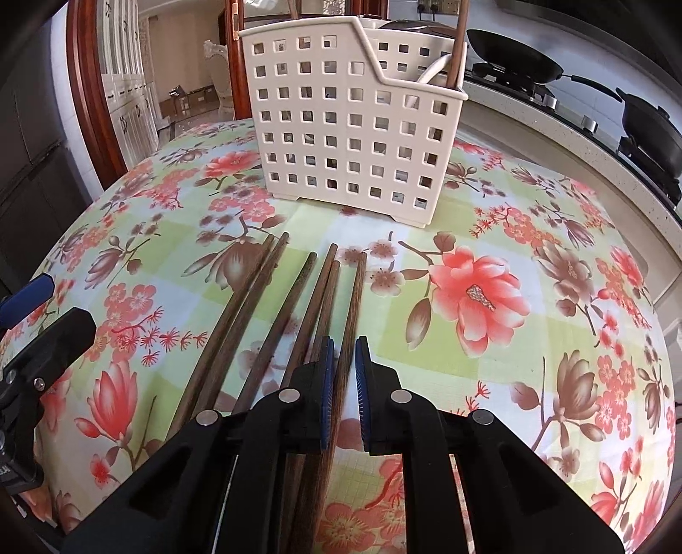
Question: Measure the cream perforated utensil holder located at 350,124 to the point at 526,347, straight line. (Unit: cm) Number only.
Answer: 18.1

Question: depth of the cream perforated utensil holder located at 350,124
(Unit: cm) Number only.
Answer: 14.9

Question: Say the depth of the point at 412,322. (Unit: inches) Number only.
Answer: 5.7

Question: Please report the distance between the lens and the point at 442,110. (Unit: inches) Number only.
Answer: 4.8

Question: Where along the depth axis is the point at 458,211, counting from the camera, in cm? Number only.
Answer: 21.6

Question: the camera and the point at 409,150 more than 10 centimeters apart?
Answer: yes

